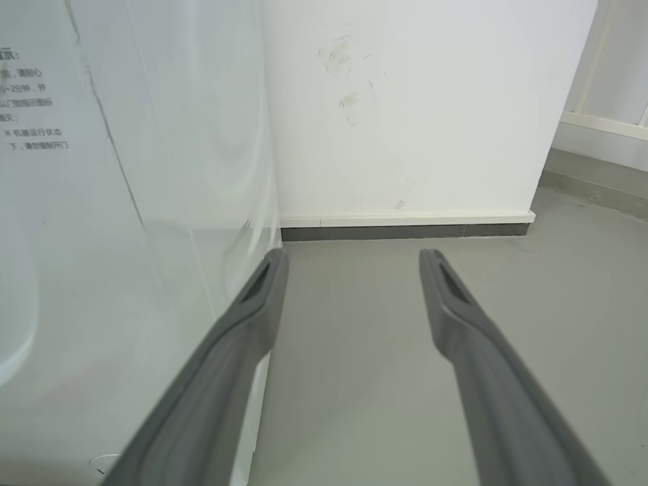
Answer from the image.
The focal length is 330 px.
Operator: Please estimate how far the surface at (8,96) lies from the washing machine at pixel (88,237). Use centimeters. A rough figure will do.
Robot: 8
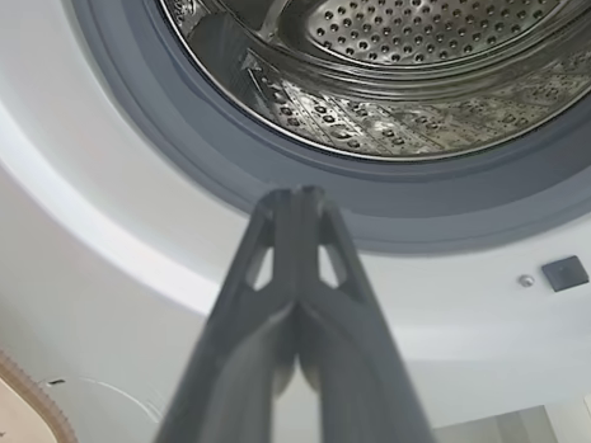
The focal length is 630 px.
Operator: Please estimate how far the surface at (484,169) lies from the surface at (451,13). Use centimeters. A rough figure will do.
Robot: 37
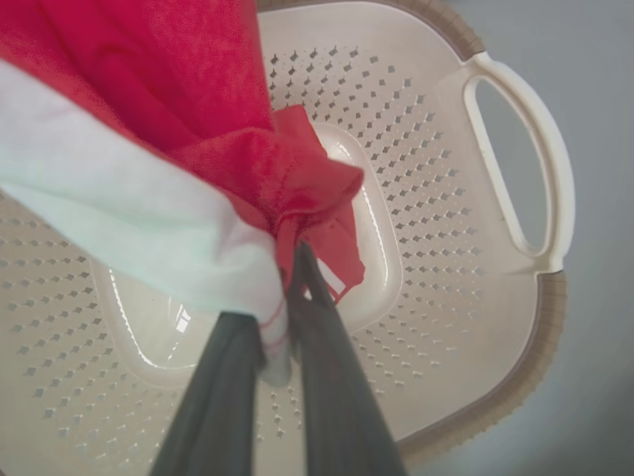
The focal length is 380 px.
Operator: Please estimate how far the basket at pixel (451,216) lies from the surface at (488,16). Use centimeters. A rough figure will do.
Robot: 23
